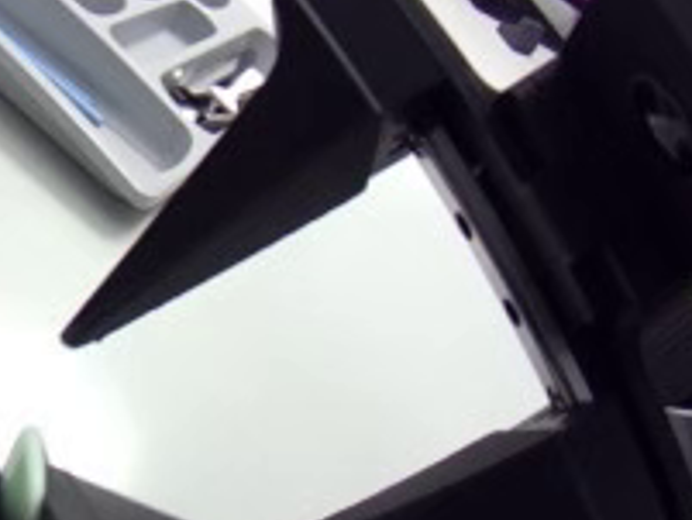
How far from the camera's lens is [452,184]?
15.6 centimetres

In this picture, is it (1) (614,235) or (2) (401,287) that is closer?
(1) (614,235)

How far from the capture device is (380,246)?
0.643m

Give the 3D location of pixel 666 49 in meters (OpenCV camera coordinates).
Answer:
(0.049, -0.029, 0.105)

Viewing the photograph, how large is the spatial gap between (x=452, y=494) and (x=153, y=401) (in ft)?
0.984

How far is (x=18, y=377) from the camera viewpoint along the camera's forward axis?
14.14 inches

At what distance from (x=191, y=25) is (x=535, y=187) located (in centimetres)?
53.7

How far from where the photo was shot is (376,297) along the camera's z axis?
597 mm

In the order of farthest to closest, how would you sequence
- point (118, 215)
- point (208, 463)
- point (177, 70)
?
point (177, 70) → point (118, 215) → point (208, 463)

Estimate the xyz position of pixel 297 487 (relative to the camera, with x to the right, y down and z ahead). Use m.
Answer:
(-0.023, 0.129, 0.438)

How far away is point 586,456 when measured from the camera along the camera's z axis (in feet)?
0.451

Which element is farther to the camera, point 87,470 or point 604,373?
point 87,470

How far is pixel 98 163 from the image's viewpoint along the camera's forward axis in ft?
1.468

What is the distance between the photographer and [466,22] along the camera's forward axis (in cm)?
124.2

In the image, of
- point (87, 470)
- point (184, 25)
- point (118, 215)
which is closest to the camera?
point (87, 470)

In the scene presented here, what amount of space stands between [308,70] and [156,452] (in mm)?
294

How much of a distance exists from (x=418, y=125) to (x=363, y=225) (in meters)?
0.488

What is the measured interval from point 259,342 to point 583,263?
360 mm

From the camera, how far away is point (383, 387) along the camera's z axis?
1.769 ft

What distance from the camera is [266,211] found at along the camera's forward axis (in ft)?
0.482

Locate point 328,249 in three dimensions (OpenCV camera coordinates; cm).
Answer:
(-1.3, -0.8, 59.2)

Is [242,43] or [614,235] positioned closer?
[614,235]
